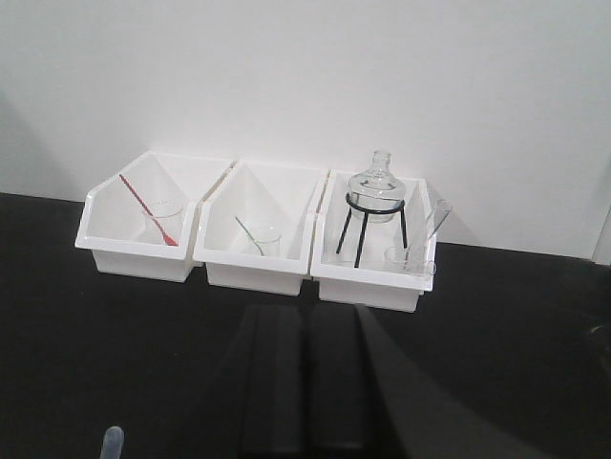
Quick one: depth of the point at (590, 170)?
Close to 72.7 centimeters.
depth from camera for the point at (94, 108)
That's 79.2 centimeters.
Say the depth of the point at (347, 28).
68.3 centimeters, roughly.
Farther one, the point at (88, 234) or the point at (104, 102)?
Looks like the point at (104, 102).
